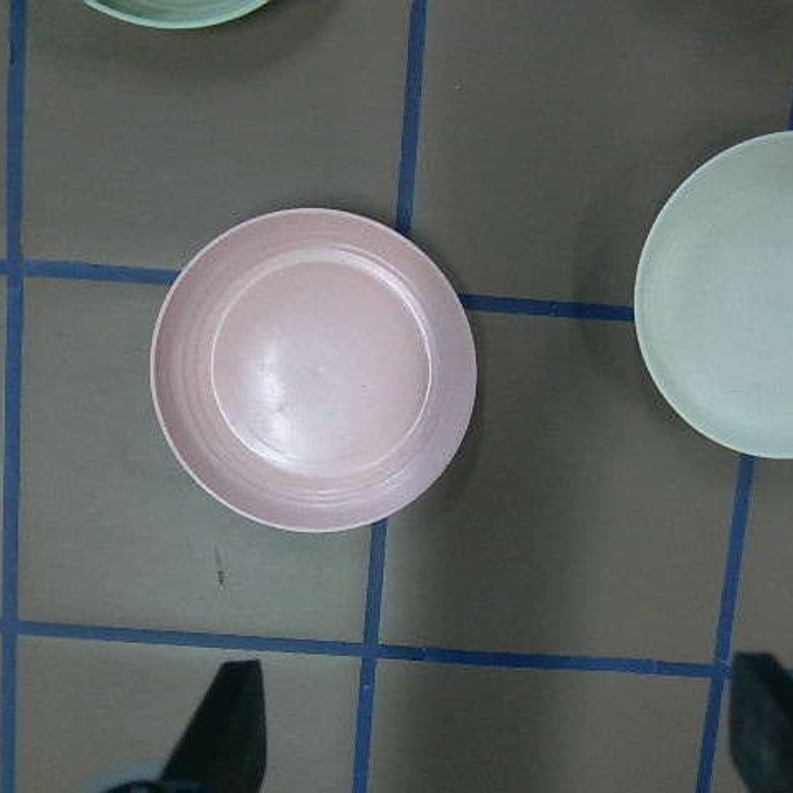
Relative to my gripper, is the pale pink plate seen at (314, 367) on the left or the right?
Left.
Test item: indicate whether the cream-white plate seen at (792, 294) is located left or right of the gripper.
Right.
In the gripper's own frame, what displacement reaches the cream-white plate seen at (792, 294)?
21.7 cm right, 8.7 cm up, 34.8 cm forward.
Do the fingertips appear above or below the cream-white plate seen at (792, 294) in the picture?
Below.
